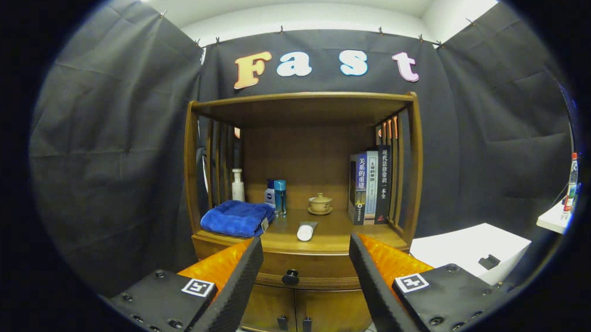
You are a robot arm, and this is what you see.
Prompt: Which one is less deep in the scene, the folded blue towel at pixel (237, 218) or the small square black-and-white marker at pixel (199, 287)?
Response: The small square black-and-white marker is nearer.

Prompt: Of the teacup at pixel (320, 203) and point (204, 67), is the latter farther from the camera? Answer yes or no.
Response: Yes.

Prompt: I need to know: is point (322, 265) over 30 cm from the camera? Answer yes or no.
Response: Yes.

